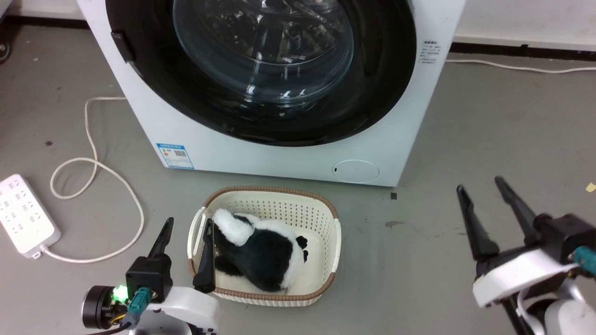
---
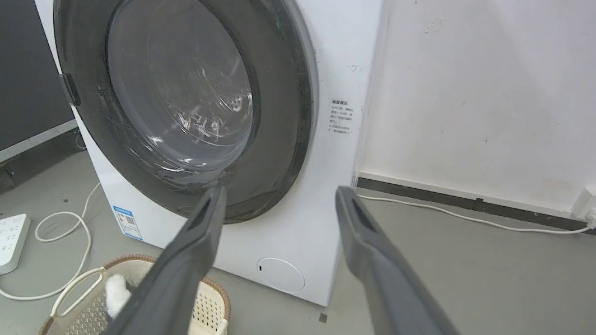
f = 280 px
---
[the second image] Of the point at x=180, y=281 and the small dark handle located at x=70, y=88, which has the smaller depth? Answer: the point at x=180, y=281
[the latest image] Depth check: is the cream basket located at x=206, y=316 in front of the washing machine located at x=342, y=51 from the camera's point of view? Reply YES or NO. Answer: NO
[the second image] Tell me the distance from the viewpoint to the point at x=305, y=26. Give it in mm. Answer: 342 millimetres
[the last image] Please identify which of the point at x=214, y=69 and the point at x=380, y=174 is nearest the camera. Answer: the point at x=214, y=69
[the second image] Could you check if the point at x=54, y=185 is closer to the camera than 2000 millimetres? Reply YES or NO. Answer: YES
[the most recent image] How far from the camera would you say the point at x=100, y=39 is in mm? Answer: 445 millimetres
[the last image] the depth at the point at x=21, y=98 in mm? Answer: 902 millimetres
